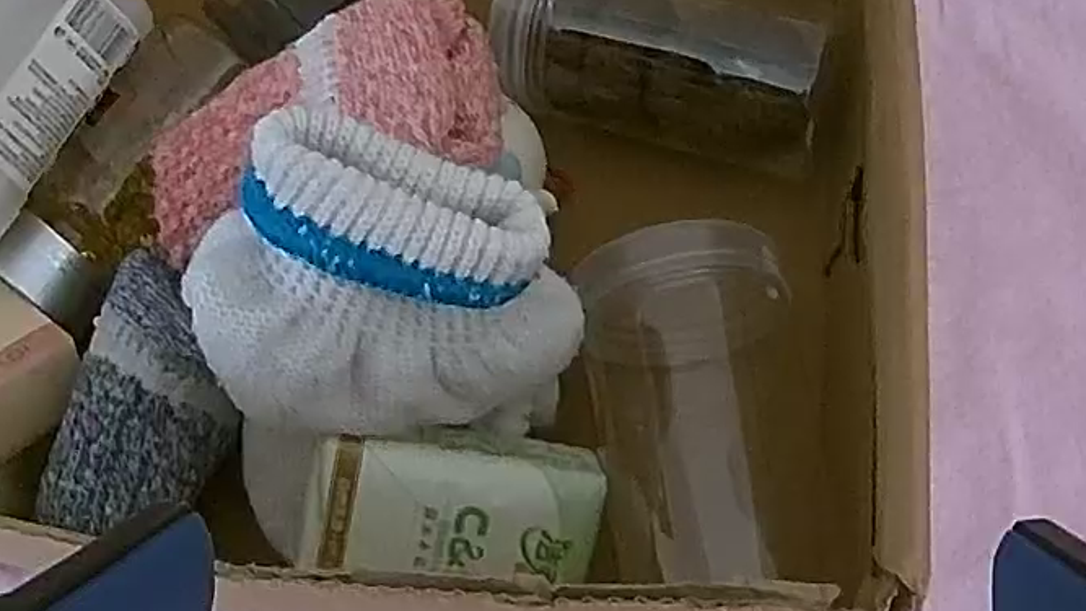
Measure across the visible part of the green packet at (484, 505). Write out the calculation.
True size ≈ 6.4 cm
Edge pixels: (307, 494), (601, 513)
Size in the image = √((601 - 307)² + (513 - 494)²) = 295 px
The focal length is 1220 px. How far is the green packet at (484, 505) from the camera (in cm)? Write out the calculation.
Depth = focal length × true size / size in the image = 1220 × 6.4 / 295 = 26.5 cm
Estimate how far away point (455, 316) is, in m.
0.239
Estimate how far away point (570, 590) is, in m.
0.191
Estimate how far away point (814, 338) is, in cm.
31.9
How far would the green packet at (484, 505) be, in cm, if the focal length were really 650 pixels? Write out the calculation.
Depth = focal length × true size / size in the image = 650 × 6.4 / 295 = 14.1 cm
